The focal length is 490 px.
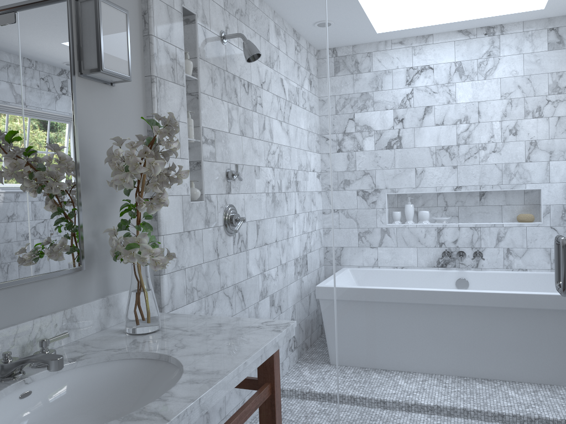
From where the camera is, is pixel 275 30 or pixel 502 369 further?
pixel 275 30

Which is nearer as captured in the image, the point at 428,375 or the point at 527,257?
the point at 428,375

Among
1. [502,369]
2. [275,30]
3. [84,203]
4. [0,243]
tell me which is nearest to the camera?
[0,243]

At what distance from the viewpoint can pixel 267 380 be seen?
1.63 meters

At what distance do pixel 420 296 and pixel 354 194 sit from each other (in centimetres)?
182

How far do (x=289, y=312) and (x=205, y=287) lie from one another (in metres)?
1.00

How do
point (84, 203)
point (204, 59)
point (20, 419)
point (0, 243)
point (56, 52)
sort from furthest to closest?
point (204, 59) → point (84, 203) → point (56, 52) → point (0, 243) → point (20, 419)

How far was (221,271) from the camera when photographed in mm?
4780

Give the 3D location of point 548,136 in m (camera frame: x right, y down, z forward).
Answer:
(2.99, -0.86, 5.53)

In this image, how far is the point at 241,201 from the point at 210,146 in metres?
0.71

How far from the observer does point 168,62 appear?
18.3 feet

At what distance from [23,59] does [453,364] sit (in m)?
4.15

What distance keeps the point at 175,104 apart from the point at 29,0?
160 inches

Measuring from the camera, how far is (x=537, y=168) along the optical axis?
17.9 feet

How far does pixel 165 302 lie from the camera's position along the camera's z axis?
2.02 metres

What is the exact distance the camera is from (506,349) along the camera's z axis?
428cm

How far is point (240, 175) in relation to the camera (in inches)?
210

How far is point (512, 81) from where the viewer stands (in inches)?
231

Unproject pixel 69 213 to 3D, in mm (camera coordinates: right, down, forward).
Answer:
(-679, 4, 1557)

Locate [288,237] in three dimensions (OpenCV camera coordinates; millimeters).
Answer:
(58, 286, 5453)

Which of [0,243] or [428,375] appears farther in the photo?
[428,375]

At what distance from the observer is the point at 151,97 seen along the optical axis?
6.49 feet

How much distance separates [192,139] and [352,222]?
215 centimetres
